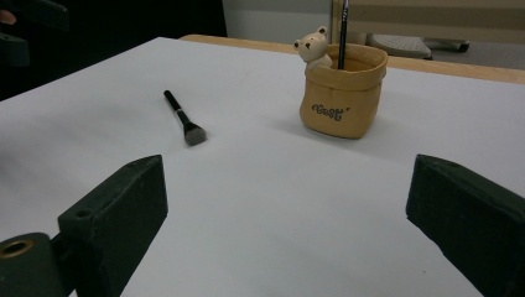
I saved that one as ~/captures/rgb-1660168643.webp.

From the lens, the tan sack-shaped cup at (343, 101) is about 25.6 cm away.
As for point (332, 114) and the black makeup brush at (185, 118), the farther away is the black makeup brush at (185, 118).
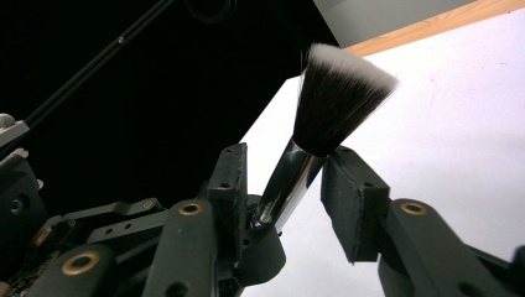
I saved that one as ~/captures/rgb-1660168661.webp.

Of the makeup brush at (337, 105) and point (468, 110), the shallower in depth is the makeup brush at (337, 105).
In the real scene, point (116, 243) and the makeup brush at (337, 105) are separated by 8.8 cm, point to point.
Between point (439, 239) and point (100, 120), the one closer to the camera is point (439, 239).
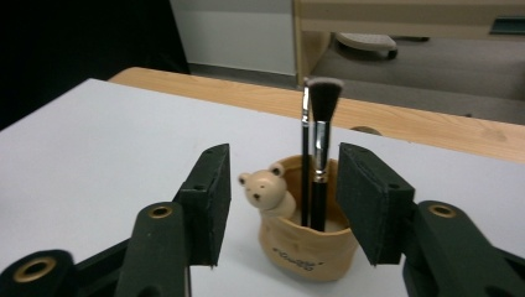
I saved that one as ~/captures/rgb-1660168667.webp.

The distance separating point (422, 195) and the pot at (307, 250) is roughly 15.2 cm.
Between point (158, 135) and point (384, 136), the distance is 30.5 cm.
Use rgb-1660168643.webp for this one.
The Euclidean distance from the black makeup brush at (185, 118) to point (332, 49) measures 19.1 cm.
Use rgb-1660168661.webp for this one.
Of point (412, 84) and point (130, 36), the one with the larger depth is point (130, 36).
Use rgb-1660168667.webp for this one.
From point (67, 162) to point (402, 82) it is 157.7 cm.
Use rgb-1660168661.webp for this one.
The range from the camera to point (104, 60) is 102.6 cm.
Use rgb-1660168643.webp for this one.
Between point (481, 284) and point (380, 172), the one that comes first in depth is point (481, 284).
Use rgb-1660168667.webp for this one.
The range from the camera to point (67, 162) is 36.8 cm.
